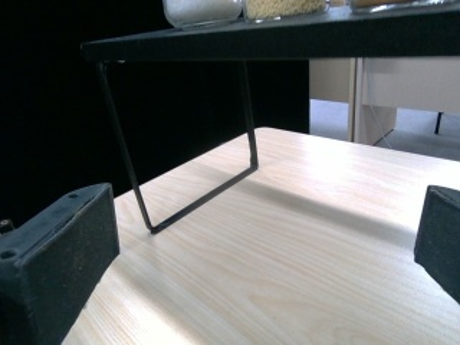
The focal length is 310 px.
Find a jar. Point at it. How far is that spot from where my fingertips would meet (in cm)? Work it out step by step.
Where the fingertips would meet: pixel (260, 190), depth ≈ 11.2 cm
Jar: pixel (212, 15), depth ≈ 24.8 cm
Forward = object depth - fingertip depth = 24.8 - 11.2 = 13.6 cm
Right of the fingertips ≈ -2.7 cm
Down from the fingertips ≈ -13.2 cm
Total distance = √(forward² + right² + down²) = √(13.6² + (-2.7)² + (-13.2)²) = 19.1 cm
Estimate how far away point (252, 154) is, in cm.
49.1
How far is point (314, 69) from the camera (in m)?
1.779
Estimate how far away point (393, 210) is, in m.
0.362
